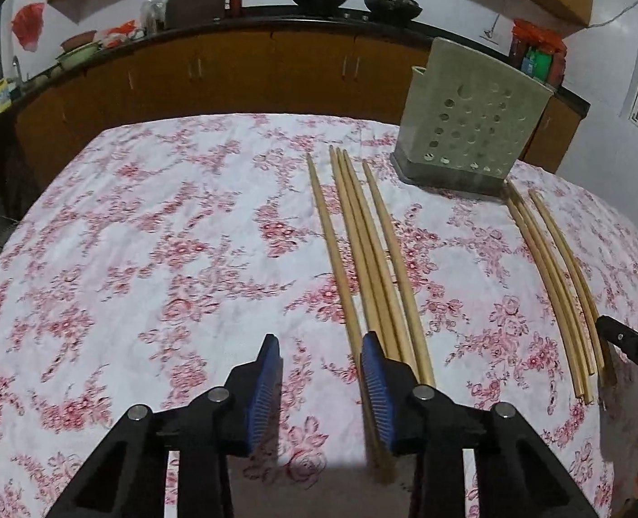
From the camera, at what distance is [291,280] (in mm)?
168

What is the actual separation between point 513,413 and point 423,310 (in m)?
0.105

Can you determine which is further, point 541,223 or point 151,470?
point 541,223

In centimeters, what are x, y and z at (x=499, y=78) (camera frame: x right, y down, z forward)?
(14.8, -15.2, 15.9)

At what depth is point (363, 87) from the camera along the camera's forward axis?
1.170m

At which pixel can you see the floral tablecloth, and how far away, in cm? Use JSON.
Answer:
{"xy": [142, 249], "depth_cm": 17.3}

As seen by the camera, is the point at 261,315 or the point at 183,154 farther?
the point at 183,154

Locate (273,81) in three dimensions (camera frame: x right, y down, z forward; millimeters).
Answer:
(-221, -865, 1151)

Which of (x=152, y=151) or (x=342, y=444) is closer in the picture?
(x=342, y=444)

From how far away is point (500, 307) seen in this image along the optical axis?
16.7cm

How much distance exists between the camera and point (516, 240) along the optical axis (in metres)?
0.220

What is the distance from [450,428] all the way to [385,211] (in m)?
0.177

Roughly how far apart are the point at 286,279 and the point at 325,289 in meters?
0.024

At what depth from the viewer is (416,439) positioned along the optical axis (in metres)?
0.059

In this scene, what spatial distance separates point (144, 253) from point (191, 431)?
0.499ft

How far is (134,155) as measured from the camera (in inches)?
10.26

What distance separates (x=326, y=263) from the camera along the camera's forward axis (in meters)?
0.180

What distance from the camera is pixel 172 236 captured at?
183mm
